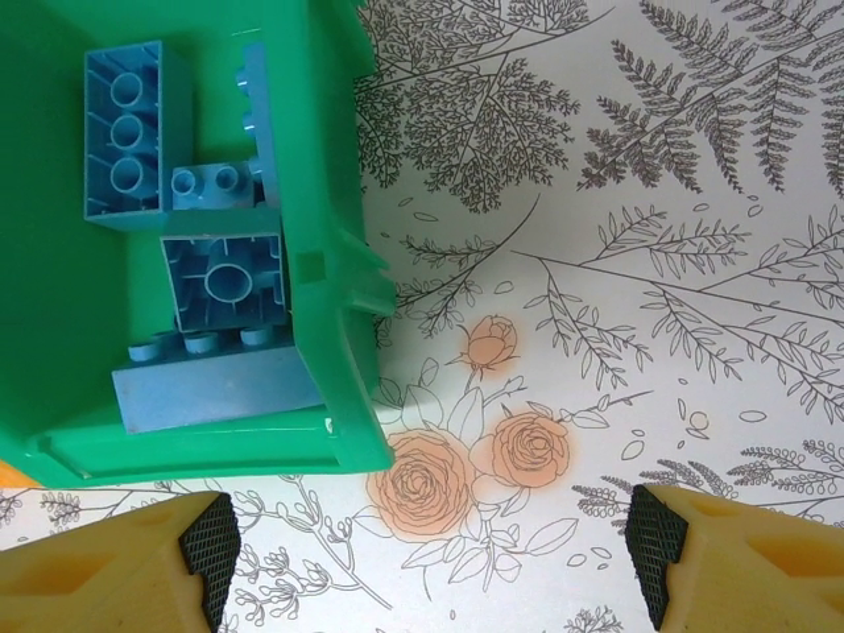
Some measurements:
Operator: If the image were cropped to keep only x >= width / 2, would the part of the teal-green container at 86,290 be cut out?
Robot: yes
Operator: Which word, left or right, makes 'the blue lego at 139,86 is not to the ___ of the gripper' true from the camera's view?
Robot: right
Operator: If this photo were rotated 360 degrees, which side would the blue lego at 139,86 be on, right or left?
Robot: left
